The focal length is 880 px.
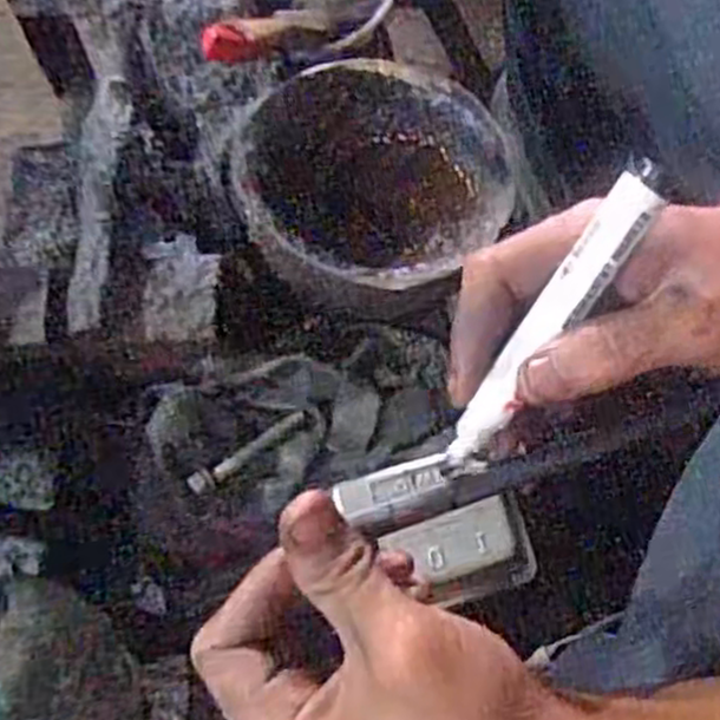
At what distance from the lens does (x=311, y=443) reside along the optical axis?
1.352ft

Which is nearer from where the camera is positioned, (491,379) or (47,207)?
(491,379)

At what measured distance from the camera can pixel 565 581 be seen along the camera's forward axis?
0.396 metres

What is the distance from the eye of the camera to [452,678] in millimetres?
269

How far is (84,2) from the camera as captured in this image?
37.22 inches

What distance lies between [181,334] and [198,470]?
58 millimetres

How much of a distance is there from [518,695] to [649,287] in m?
0.137

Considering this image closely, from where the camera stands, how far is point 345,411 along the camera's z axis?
41.5 centimetres

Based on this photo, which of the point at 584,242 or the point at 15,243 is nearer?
the point at 584,242

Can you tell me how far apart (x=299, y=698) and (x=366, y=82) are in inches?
11.14

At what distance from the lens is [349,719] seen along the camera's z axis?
28.2 cm

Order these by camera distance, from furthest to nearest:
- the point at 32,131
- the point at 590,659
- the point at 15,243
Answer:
1. the point at 32,131
2. the point at 15,243
3. the point at 590,659

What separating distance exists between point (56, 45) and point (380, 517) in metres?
0.833

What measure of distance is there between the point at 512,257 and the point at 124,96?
0.712ft

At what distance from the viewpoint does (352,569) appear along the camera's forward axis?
28.3 cm

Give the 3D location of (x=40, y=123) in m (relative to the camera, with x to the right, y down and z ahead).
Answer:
(-0.431, -0.333, 1.349)

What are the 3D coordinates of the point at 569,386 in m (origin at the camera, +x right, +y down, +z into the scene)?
(0.068, 0.009, 0.279)

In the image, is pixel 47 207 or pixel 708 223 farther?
pixel 47 207

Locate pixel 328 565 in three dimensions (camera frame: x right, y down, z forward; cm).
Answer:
(-0.7, 6.3, 28.3)

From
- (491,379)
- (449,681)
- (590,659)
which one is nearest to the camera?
(449,681)

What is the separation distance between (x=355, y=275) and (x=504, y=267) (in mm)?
126

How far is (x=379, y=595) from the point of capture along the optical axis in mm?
280

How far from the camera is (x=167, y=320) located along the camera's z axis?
396 millimetres
